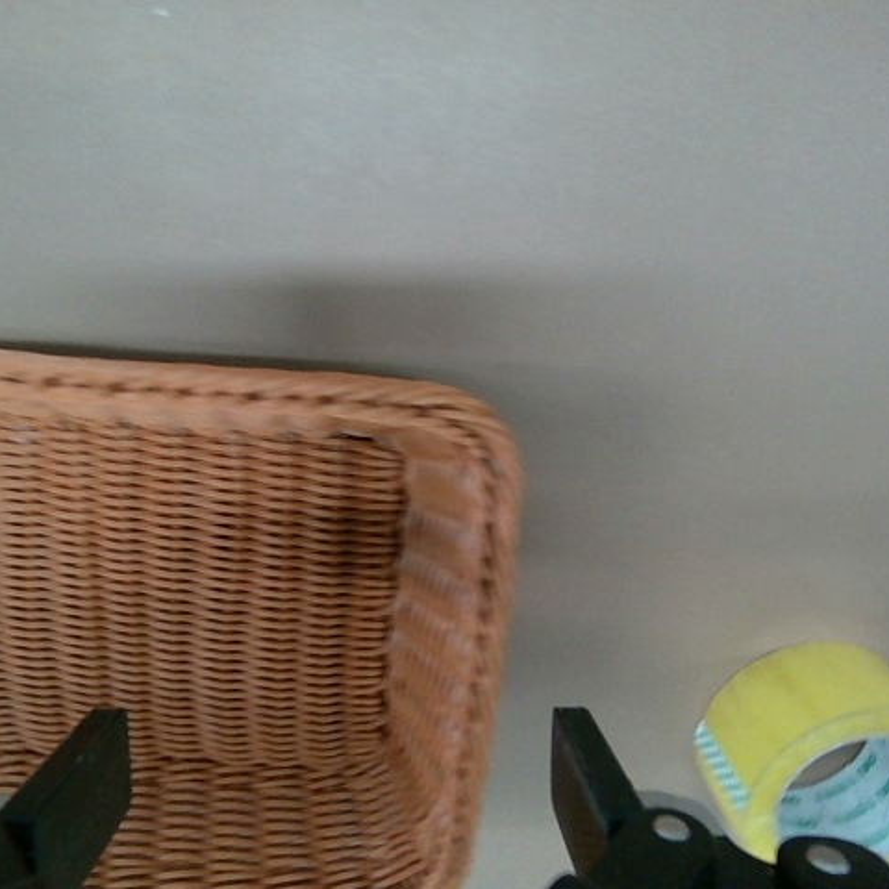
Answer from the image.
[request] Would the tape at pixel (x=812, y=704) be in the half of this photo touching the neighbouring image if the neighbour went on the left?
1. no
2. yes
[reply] 1
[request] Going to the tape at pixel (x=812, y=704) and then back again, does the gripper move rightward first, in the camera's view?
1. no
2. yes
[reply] 2
